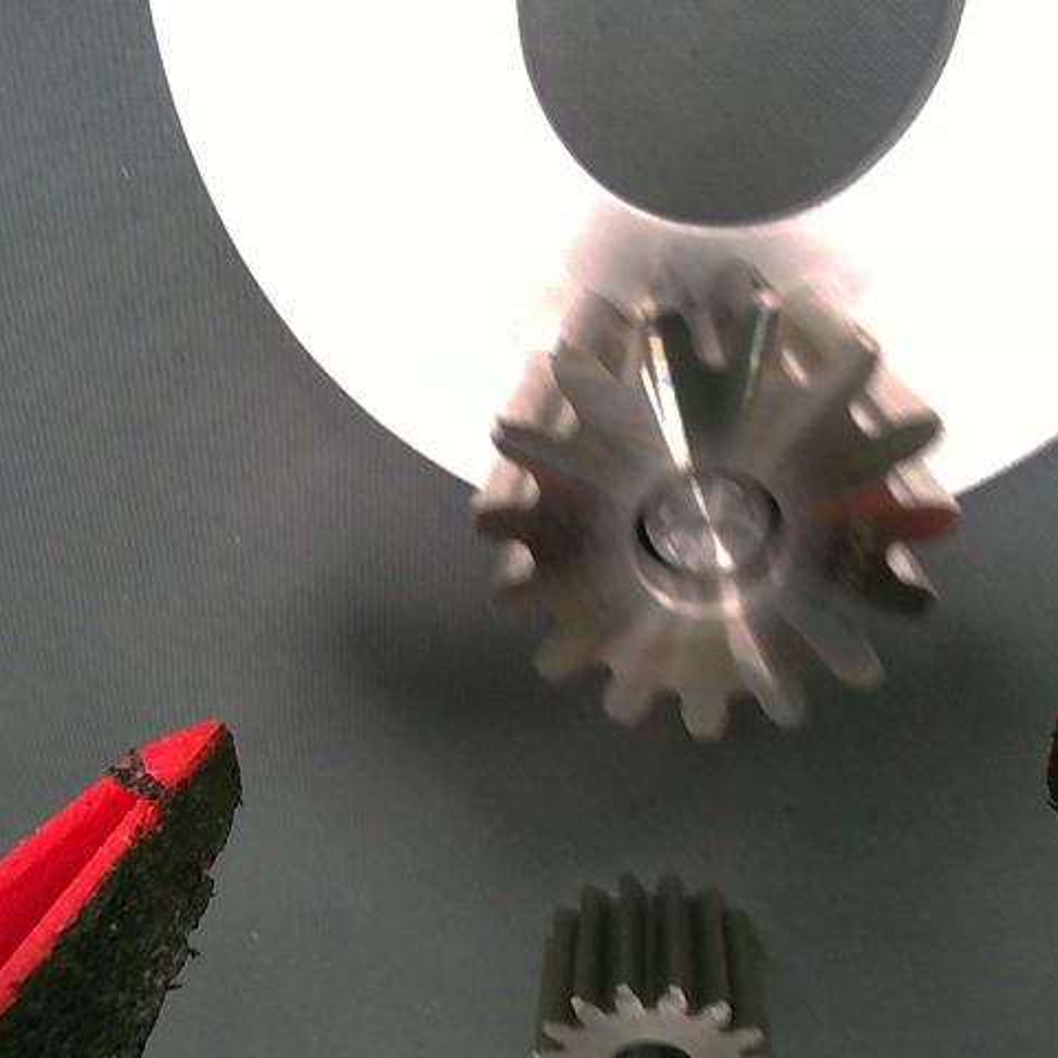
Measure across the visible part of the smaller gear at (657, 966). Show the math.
Real size ≈ 4.4 cm
Edges: (543, 966), (768, 966)
Size in the image = 768 - 543 = 225 px
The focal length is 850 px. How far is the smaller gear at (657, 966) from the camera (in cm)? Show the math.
Depth = focal length · real size / size in the image = 850 · 4.4 / 225 = 16.6 cm
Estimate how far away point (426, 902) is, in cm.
17.4
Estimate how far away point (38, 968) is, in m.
0.06
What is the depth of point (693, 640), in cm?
10.0
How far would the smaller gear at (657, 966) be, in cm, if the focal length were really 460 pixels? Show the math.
Depth = focal length · real size / size in the image = 460 · 4.4 / 225 = 9.0 cm
